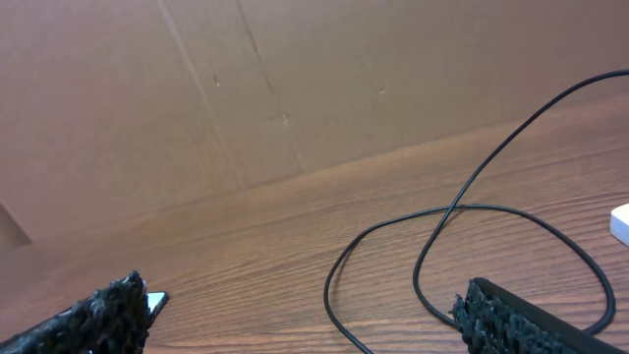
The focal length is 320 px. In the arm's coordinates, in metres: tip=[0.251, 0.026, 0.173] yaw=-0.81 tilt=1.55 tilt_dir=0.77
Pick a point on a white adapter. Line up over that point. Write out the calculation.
White adapter: at (619, 222)
Where the gripper would land: below the picture
Gap right in the picture ~ 0.227 m
Gap up in the picture ~ 0.165 m
Picture right, in the arm's axes = (cos(yaw), sin(yaw)) = (cos(-0.81), sin(-0.81)) = (0.689, -0.724)
Picture up, in the arm's axes = (-sin(yaw), cos(yaw)) = (0.724, 0.689)
Move = gap right * picture right + gap up * picture up = 0.227 * (0.689, -0.724) + 0.165 * (0.724, 0.689) = (0.276, -0.051) m
Goal = tip + move = (0.251, 0.026) + (0.276, -0.051) = (0.527, -0.025) m
Distance to move = sqrt(0.276**2 + (-0.051)**2) = 0.281 m
Already lined up (within 0.02 m)? 0.281 >= 0.02, so no
